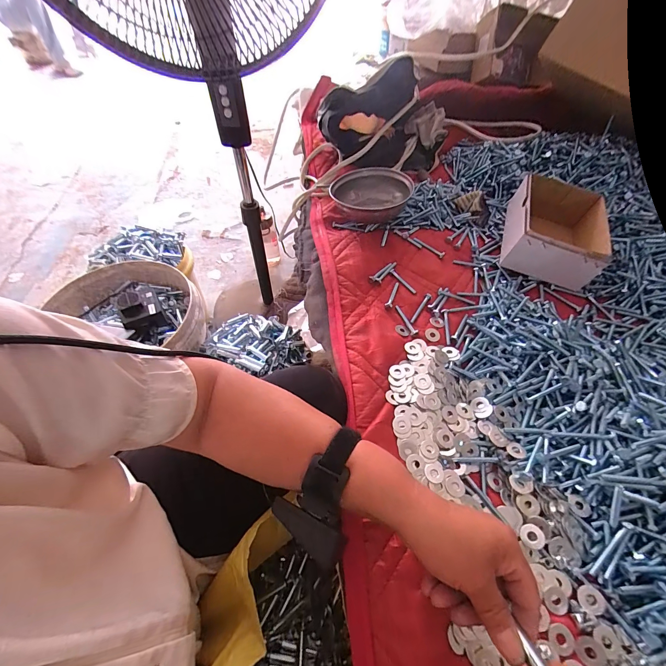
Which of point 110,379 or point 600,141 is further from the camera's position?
point 600,141

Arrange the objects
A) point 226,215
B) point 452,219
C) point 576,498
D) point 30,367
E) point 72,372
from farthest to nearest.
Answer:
point 226,215
point 452,219
point 576,498
point 72,372
point 30,367

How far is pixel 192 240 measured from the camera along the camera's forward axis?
1188 mm

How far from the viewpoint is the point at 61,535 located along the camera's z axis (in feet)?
0.67

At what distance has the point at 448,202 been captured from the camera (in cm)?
61.4

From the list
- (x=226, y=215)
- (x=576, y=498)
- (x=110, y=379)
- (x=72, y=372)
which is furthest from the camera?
(x=226, y=215)

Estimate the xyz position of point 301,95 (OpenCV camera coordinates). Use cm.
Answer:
(-7.6, -57.2, 77.3)

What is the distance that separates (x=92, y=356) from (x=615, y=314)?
67.8 cm

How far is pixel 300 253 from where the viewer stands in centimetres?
60.6

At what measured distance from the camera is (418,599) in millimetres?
285

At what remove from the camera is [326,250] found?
54.5 cm

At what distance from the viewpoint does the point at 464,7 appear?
68.5 cm

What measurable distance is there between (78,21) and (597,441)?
0.75m

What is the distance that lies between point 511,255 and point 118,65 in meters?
1.54

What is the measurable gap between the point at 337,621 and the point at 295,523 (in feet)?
0.91

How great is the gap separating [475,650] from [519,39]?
1.03 m

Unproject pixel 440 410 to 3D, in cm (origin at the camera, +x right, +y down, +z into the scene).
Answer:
(13.2, 9.5, 39.4)

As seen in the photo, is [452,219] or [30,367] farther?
[452,219]

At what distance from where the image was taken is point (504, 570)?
24.1 cm

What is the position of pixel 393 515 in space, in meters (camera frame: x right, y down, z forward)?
(0.048, 0.144, 0.253)

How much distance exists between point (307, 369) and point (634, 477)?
0.36 m

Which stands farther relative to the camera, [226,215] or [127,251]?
[226,215]

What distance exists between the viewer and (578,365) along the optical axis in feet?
1.36
